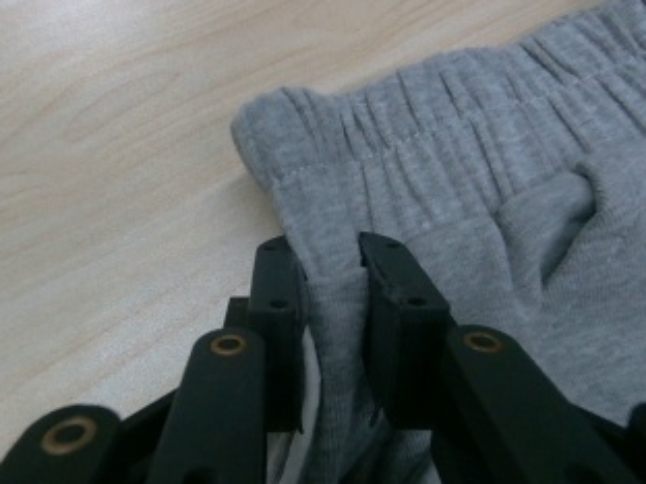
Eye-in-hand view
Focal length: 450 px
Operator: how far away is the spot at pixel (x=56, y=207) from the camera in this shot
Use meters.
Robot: Looks like 0.118 m.
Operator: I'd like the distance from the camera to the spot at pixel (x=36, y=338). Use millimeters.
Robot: Its depth is about 108 mm.
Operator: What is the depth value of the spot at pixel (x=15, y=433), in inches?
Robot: Somewhere near 4.0 in.
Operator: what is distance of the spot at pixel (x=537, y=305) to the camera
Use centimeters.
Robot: Depth: 9.9 cm.
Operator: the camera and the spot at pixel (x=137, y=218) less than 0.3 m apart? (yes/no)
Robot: Yes
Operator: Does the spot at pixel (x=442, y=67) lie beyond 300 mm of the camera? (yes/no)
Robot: No
